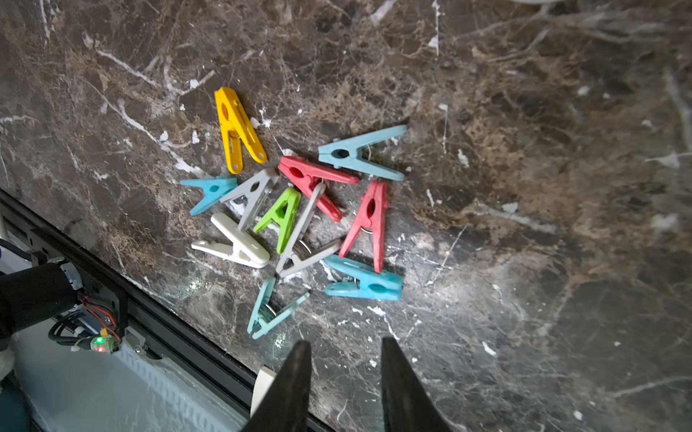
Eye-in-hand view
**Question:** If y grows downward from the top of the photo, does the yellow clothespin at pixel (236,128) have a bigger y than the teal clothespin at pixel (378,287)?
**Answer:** no

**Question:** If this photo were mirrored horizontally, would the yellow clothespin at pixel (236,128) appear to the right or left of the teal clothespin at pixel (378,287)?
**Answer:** right

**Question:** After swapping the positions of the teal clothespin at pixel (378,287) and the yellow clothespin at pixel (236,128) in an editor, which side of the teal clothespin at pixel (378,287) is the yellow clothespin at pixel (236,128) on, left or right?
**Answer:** right

